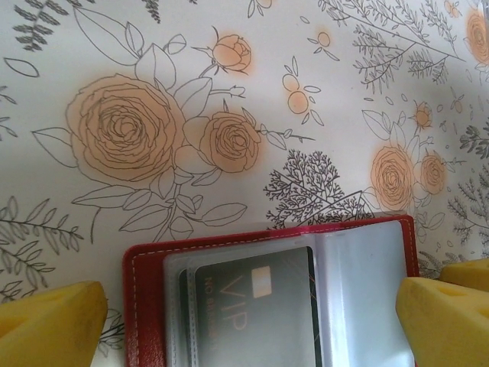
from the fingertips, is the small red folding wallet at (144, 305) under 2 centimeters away no
